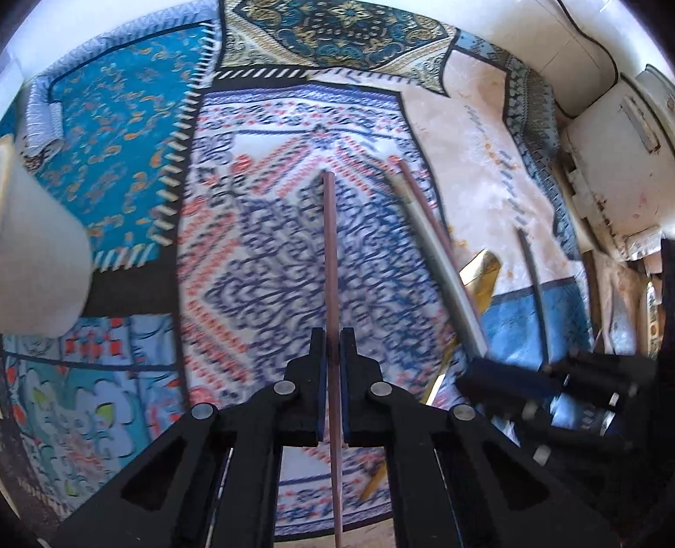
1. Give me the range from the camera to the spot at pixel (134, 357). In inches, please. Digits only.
4.3
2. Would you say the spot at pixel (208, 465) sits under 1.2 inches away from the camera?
No
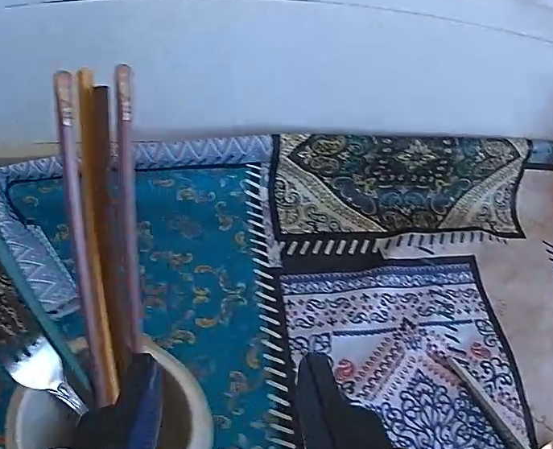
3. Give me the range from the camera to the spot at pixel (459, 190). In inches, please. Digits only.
17.6
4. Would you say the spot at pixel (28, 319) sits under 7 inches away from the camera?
No
